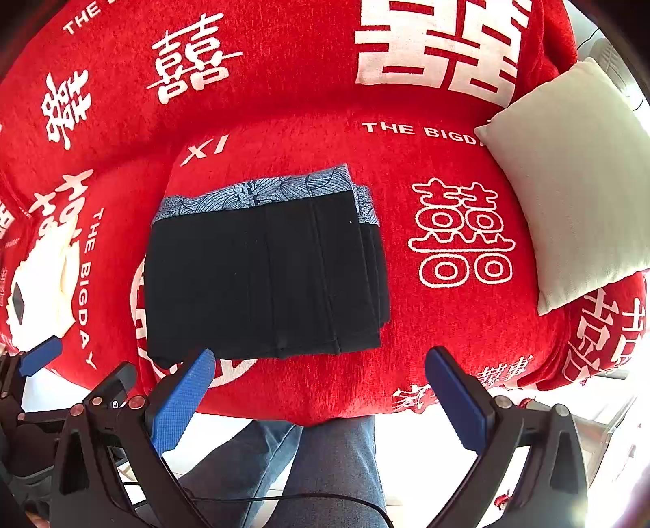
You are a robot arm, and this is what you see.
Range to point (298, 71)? approximately 11.8 in
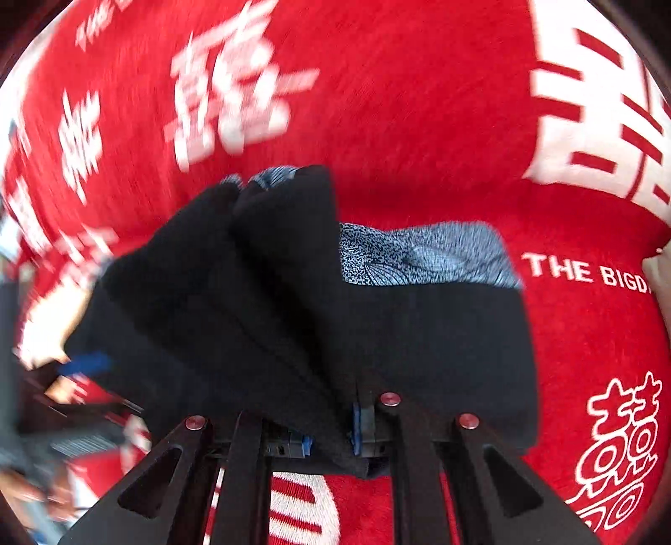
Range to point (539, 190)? approximately 6.6 in
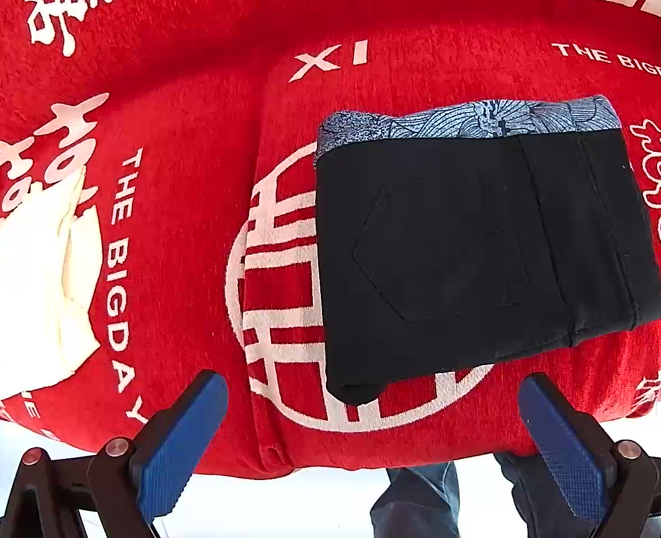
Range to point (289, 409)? approximately 12.6 in
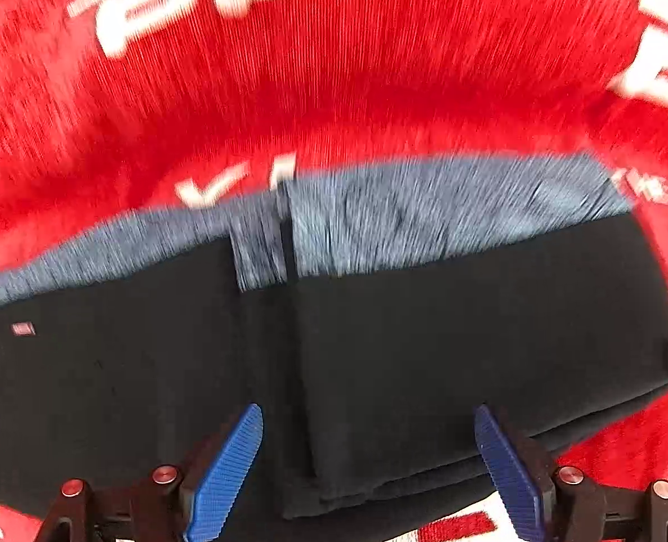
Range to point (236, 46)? approximately 6.0 in
